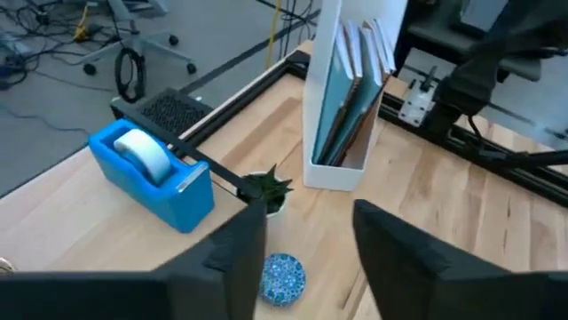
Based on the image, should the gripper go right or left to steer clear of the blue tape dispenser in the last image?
right
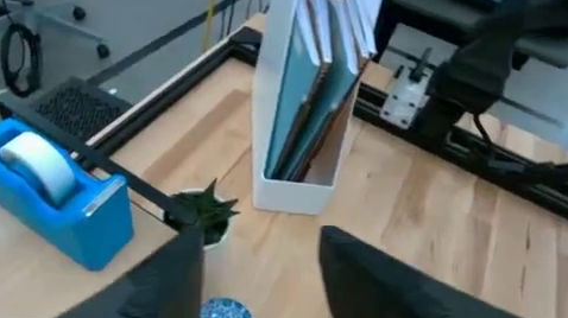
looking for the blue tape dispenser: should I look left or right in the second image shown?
left
